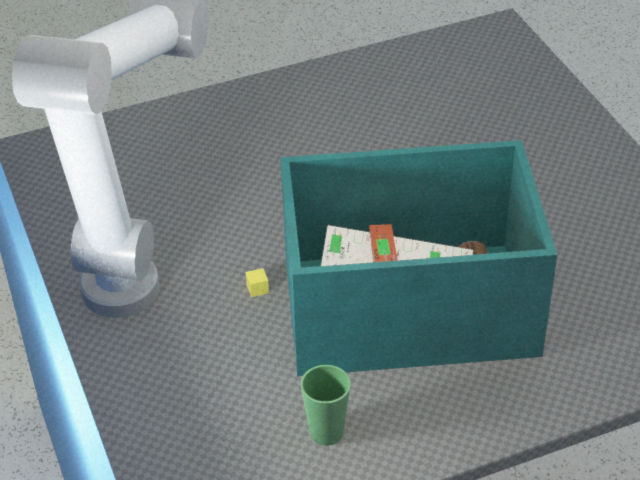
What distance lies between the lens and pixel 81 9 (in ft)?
13.518

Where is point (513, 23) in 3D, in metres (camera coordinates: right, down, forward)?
(0.394, -0.441, 2.704)

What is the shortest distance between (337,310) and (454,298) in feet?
0.565

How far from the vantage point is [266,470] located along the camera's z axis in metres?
1.904

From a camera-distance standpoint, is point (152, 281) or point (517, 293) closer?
point (517, 293)

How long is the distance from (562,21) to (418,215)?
204.7 cm

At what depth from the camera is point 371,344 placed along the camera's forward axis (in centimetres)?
199.6

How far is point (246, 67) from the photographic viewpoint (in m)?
3.884

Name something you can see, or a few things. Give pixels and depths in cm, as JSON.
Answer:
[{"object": "block", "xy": [257, 282], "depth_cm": 213.8}]

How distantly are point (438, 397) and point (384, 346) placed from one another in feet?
0.365

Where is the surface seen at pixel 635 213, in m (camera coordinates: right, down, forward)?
(0.542, -0.046, 2.283)

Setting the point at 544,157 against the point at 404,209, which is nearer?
the point at 404,209

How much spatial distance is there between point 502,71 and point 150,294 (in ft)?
2.888

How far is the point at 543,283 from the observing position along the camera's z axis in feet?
6.356

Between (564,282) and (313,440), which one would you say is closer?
(313,440)

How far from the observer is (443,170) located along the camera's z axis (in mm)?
2099

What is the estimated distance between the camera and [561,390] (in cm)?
200.1

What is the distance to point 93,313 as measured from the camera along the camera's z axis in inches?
84.06
